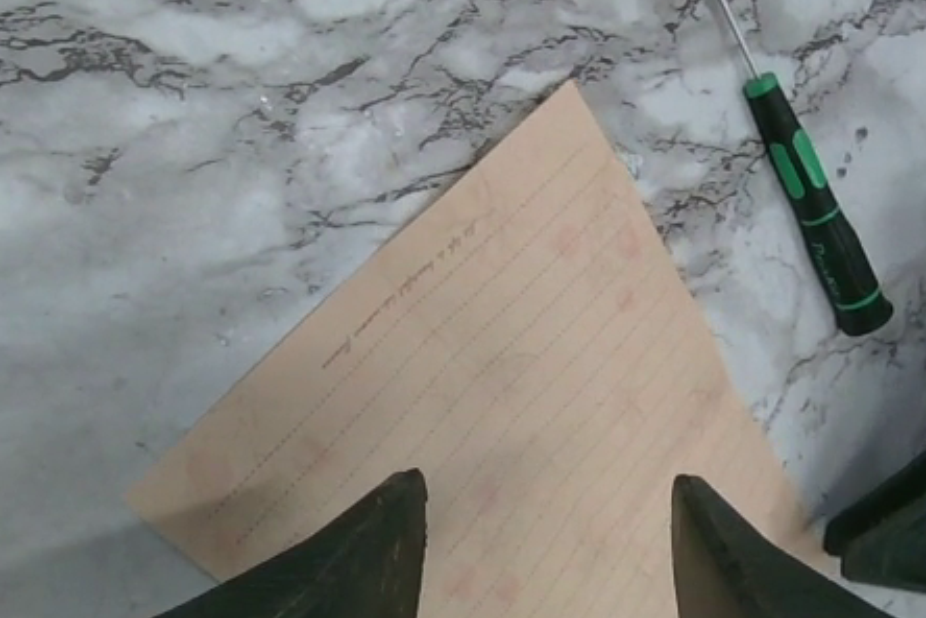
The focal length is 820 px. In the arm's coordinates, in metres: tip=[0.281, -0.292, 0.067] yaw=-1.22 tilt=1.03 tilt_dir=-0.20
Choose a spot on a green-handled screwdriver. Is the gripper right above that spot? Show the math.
Green-handled screwdriver: pixel (862, 307)
Where the gripper would land: (403, 463)
Error right in the image ~ 0.170 m
Error up in the image ~ 0.041 m
Image right, in the arm's axes = (cos(yaw), sin(yaw)) = (cos(-1.22), sin(-1.22)) = (0.344, -0.939)
Image up, in the arm's axes = (-sin(yaw), cos(yaw)) = (0.939, 0.344)
Move = error right * image right + error up * image up = 0.170 * (0.344, -0.939) + 0.041 * (0.939, 0.344) = (0.097, -0.146) m
Target = tip + move = (0.281, -0.292) + (0.097, -0.146) = (0.378, -0.438) m
Distance to move = sqrt(0.097**2 + (-0.146)**2) = 0.175 m
Lined up (within 0.02 m)? 0.175 >= 0.02, so no
